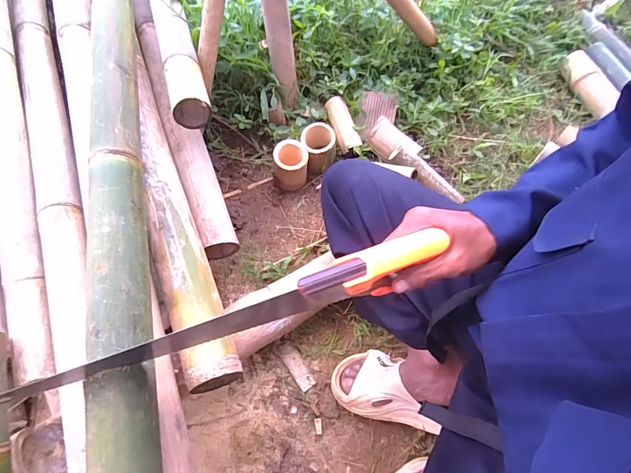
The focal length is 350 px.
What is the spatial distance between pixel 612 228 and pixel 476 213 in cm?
13.6

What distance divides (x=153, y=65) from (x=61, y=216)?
410 mm

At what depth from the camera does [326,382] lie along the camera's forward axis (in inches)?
26.53

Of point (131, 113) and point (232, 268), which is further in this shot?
point (232, 268)

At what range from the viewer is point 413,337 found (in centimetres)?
57.7

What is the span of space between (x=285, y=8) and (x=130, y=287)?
0.603 metres

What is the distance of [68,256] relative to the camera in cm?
57.5

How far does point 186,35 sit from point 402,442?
886mm

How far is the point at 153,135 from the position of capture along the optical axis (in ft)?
2.118

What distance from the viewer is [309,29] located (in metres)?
0.833

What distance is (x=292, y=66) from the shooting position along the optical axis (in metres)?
0.832

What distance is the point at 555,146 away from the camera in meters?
0.808

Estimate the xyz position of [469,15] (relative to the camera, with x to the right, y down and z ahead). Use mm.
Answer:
(414, -593, 946)

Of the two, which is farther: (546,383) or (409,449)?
(409,449)

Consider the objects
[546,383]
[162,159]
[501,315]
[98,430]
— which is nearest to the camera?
[546,383]

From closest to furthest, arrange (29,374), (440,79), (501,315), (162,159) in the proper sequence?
1. (501,315)
2. (29,374)
3. (162,159)
4. (440,79)

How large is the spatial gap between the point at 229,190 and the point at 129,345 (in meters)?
0.520

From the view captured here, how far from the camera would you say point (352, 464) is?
2.025ft

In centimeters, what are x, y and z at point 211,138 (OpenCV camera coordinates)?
(-26.4, -24.8, 89.5)

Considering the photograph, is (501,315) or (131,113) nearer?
(501,315)

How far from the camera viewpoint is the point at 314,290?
33.6cm

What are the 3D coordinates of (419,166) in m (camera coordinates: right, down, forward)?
(0.231, -0.154, 0.779)

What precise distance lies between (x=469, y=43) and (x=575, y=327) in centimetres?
84.4
